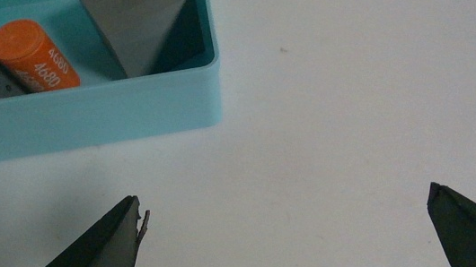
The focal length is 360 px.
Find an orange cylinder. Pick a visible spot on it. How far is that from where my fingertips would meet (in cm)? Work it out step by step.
Where the fingertips would meet: pixel (268, 199), depth ~ 10.0 cm
Orange cylinder: pixel (21, 45), depth ~ 31.3 cm
Forward = object depth - fingertip depth = 31.3 - 10.0 = 21.3 cm
Right of the fingertips ~ -20.1 cm
Down from the fingertips ~ -8.8 cm
Distance = sqrt(forward**2 + right**2 + down**2) = sqrt(21.3**2 + (-20.1)**2 + (-8.8)**2) = 30.6 cm
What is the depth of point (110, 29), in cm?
31.8
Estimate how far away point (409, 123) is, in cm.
35.2
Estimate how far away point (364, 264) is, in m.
0.290
